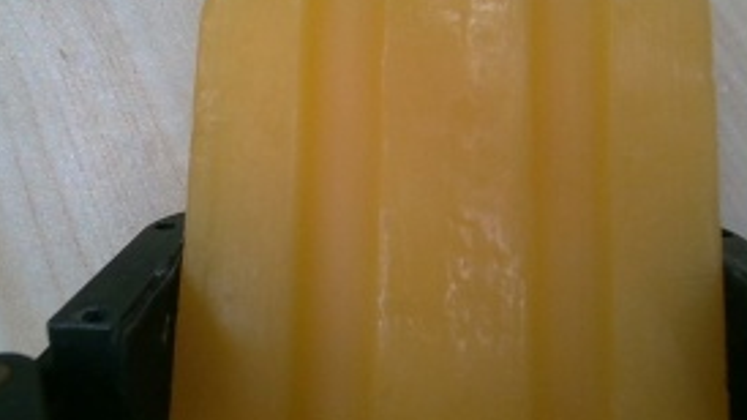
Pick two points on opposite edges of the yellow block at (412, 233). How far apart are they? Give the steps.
Actual size ≈ 6.3 cm
Edges: (189, 233), (718, 233)
Size in pixels = 718 - 189 = 529 px
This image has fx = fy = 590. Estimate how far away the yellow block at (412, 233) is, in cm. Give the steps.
Distance from the camera = focal length * actual size / size in pixels = 590 * 6.3 / 529 = 7.0 cm
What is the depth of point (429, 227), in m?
0.068
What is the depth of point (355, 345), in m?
0.069
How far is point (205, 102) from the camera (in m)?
0.073
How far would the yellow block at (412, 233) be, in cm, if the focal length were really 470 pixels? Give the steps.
Distance from the camera = focal length * actual size / size in pixels = 470 * 6.3 / 529 = 5.6 cm
